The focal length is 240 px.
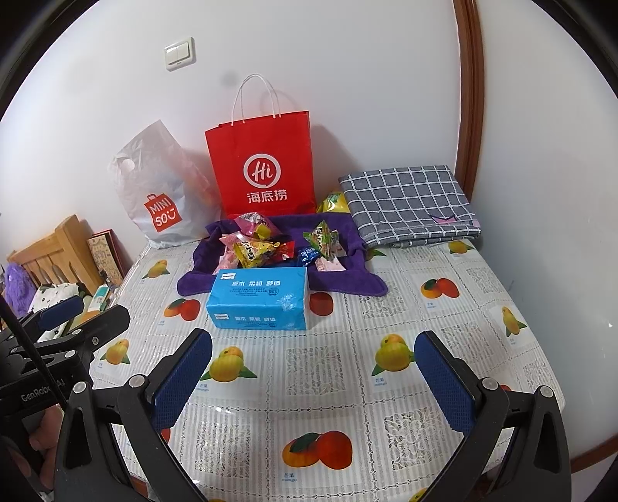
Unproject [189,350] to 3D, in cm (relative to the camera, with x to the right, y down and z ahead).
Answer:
(-5.3, 3.7, 8.7)

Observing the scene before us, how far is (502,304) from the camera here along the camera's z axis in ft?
1.130

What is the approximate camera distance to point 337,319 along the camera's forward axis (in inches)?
14.62

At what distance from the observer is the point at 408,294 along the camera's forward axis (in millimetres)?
396

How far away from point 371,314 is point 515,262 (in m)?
0.456

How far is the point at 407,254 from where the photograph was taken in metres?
0.483

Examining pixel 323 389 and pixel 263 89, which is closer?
pixel 323 389

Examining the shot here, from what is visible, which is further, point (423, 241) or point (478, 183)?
point (478, 183)

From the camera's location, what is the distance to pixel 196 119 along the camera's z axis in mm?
500

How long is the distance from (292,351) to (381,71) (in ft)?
2.199

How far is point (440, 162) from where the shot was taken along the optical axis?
0.614 metres

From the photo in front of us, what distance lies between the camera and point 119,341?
33.2 cm

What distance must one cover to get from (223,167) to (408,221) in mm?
443

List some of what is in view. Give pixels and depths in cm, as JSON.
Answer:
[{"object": "purple cloth", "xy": [348, 282], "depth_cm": 40.2}, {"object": "blue tissue pack", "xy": [259, 299], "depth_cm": 33.4}]

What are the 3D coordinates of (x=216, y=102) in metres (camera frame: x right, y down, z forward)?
(-0.254, -0.418, 0.480)

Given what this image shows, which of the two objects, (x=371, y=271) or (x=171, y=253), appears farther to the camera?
(x=171, y=253)

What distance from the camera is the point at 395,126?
552 mm

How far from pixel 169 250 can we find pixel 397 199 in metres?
0.612
